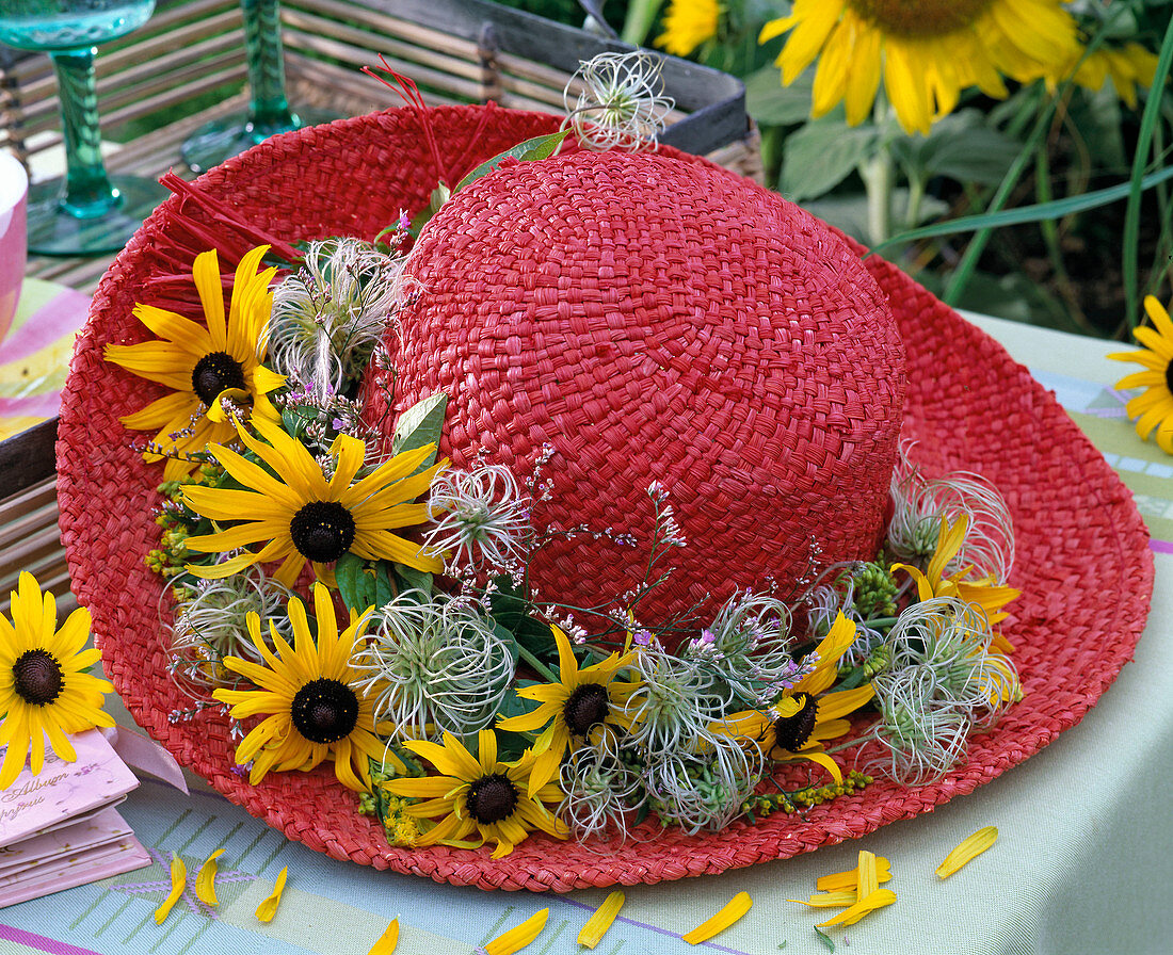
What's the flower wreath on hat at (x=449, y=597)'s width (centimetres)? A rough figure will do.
Just about 31 cm.

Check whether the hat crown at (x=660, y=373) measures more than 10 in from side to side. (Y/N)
N

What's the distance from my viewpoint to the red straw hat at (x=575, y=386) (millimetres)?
About 609 mm from the camera.

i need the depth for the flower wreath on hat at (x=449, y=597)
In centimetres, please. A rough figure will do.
The flower wreath on hat at (x=449, y=597) sits about 62 cm away.

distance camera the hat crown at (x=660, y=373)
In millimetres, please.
Maybe 613 mm.

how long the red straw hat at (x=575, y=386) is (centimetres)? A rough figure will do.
I'd say 38 cm.

